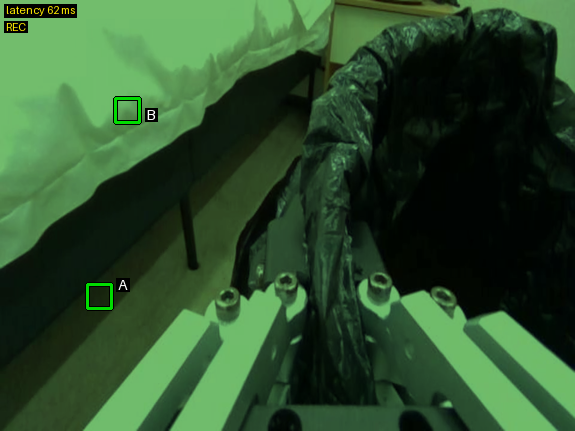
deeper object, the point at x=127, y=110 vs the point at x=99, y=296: point at x=99, y=296
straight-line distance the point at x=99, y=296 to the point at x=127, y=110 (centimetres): 45.3
